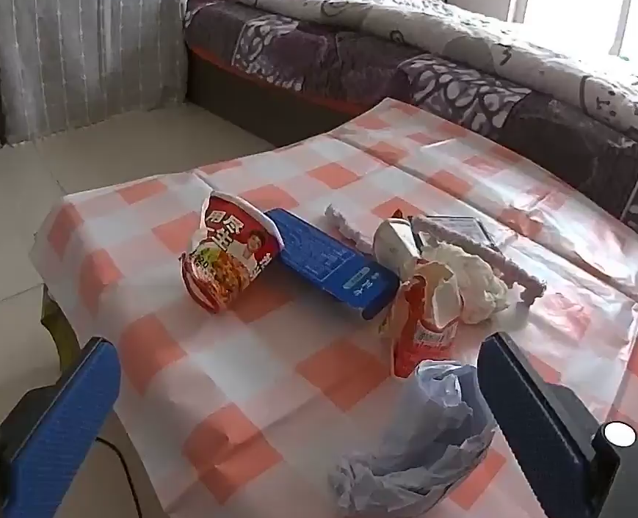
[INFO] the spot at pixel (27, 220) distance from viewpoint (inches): 34
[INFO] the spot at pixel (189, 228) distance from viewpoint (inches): 18
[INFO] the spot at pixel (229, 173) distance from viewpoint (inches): 22
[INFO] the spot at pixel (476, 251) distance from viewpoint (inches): 17
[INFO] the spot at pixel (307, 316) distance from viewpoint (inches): 15
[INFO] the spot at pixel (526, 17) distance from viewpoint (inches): 95
